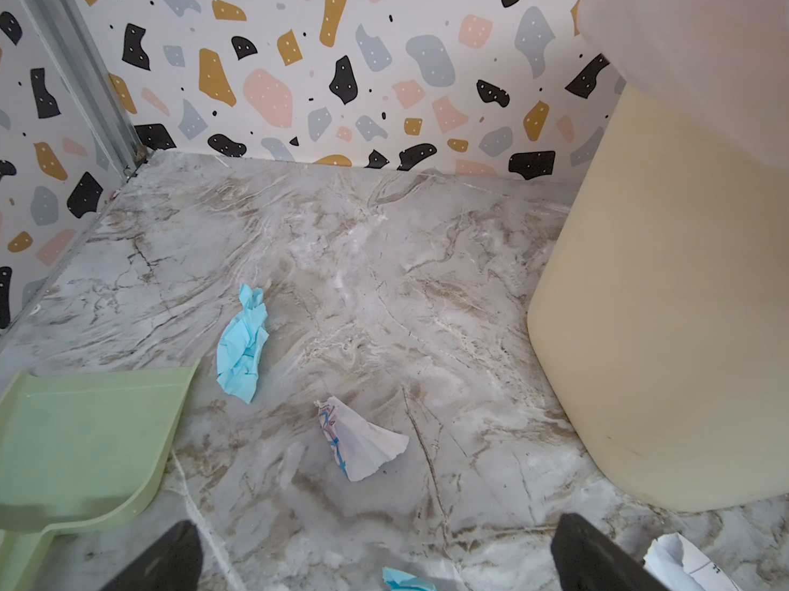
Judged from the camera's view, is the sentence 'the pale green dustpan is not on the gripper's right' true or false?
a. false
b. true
b.
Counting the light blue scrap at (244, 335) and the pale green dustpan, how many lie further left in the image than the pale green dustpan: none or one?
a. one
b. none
b.
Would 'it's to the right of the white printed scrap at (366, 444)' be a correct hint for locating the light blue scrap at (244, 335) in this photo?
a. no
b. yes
a.
